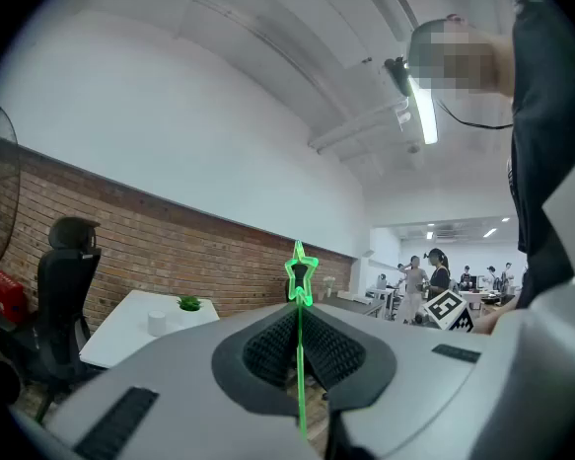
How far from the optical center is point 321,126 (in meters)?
1.975

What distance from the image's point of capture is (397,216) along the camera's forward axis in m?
2.426

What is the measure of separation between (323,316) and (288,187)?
1.653m

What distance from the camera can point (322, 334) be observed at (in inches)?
3.21

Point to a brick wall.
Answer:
(158, 260)

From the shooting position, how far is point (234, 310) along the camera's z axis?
1.277m

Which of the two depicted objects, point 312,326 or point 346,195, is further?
point 346,195

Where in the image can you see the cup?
(158, 322)

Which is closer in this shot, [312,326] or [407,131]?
[312,326]

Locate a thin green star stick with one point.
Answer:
(299, 370)

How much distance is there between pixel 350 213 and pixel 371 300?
1551 mm

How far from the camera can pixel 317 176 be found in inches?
79.35

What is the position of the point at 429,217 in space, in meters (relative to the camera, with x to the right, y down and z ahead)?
(2.498, -0.212, 1.985)

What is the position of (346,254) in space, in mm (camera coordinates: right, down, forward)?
(1019, 422, 2436)

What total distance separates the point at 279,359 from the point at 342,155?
2981mm

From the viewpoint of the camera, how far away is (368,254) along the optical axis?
280.8cm

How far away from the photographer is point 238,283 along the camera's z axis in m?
1.338

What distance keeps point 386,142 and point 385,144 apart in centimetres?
4.0

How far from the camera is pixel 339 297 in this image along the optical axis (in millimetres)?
1974

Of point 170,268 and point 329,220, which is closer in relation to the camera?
point 170,268
